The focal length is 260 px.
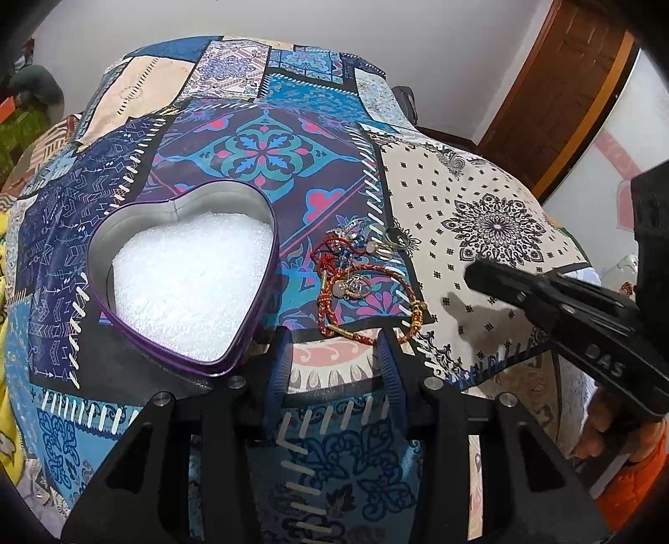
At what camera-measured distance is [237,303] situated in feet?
0.301

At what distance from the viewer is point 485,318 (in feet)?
0.541

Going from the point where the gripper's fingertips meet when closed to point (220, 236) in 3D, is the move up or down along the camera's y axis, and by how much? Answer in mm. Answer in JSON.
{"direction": "up", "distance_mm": 51}

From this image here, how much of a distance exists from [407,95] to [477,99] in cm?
75.4

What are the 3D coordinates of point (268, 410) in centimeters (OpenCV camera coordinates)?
(-2.1, 4.4, 7.0)

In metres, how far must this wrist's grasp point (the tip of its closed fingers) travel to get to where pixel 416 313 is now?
0.056

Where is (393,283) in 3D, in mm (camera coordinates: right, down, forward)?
(37, 9, 163)

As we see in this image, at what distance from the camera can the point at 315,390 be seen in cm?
11.2

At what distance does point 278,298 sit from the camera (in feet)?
0.450

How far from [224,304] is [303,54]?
0.705 meters

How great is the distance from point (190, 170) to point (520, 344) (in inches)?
11.07

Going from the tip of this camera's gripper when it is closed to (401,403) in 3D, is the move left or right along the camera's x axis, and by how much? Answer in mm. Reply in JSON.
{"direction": "right", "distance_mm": 21}

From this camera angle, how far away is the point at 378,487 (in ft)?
0.277

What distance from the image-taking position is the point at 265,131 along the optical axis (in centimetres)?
19.3

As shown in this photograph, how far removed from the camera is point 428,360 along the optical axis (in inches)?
5.25

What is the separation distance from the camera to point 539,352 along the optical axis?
0.140 metres

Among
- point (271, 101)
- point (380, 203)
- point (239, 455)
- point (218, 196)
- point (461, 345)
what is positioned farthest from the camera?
point (271, 101)

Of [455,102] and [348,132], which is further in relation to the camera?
[455,102]

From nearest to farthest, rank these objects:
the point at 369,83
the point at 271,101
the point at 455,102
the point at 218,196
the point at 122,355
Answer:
the point at 122,355, the point at 218,196, the point at 271,101, the point at 369,83, the point at 455,102

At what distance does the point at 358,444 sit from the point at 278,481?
4.1 centimetres

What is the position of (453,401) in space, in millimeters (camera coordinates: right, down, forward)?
(36, 40, 65)

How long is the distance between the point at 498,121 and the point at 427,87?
0.717 metres

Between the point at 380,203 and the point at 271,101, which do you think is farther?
the point at 271,101

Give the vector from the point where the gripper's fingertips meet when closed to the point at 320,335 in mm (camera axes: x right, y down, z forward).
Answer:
(-8, 0, 2)

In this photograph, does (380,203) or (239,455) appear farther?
(380,203)

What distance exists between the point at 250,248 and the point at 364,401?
0.090 m

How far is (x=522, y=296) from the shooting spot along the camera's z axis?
0.108 m
